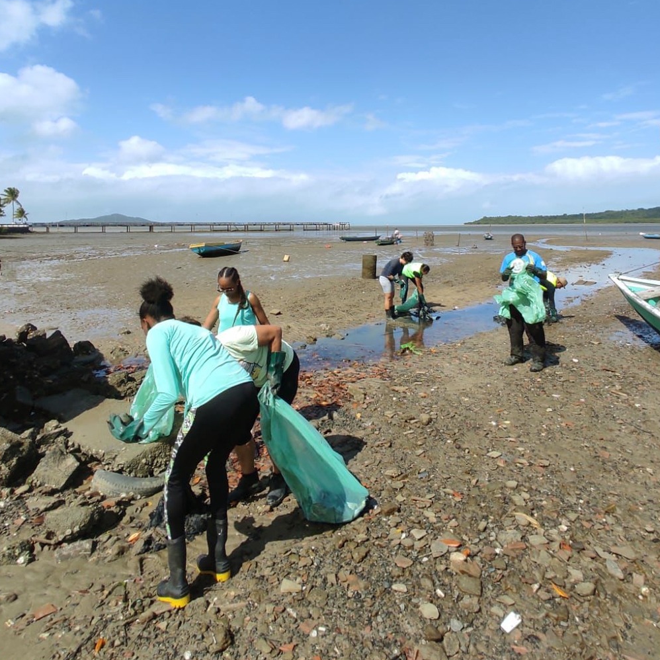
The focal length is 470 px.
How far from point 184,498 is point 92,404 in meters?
3.97

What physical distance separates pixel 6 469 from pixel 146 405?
6.92ft

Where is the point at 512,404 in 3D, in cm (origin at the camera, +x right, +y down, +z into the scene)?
(232, 95, 603)

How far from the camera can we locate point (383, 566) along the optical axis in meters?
3.21

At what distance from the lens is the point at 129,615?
9.41 feet

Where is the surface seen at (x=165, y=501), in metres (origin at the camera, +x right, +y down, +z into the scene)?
(-1.03, 1.07, 2.93)

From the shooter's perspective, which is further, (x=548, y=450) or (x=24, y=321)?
(x=24, y=321)

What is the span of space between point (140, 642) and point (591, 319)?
37.4 ft

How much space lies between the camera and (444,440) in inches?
198

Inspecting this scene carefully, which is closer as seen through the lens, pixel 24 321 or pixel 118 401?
pixel 118 401

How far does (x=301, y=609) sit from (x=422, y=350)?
21.5 feet

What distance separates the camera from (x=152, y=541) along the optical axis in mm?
3575

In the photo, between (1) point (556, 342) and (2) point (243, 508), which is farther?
(1) point (556, 342)

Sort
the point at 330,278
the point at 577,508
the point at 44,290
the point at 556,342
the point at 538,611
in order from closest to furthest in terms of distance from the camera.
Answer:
1. the point at 538,611
2. the point at 577,508
3. the point at 556,342
4. the point at 44,290
5. the point at 330,278

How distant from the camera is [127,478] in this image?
439 centimetres

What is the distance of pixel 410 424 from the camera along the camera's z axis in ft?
17.8

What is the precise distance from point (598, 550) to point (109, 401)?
5685 millimetres

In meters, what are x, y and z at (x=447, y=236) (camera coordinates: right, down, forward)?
(15.16, -12.07, 61.41)

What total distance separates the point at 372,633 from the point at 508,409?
12.5ft

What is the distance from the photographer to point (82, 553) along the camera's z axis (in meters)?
3.48

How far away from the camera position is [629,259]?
2786 cm

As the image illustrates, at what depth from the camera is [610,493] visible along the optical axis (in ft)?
13.0

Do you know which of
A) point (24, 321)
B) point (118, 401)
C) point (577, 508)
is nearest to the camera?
point (577, 508)
